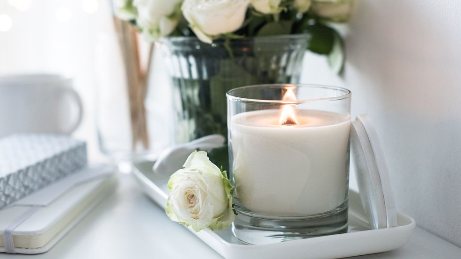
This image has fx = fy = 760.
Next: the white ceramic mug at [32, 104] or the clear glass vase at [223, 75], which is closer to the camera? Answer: the clear glass vase
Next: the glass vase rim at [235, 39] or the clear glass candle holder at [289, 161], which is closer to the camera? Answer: the clear glass candle holder
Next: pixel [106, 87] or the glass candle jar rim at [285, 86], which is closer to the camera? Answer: the glass candle jar rim at [285, 86]
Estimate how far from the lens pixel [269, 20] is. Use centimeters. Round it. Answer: 64 cm
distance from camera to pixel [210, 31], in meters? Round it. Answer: 0.60 m
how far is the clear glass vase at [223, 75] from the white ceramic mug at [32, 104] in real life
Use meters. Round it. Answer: 0.24 m
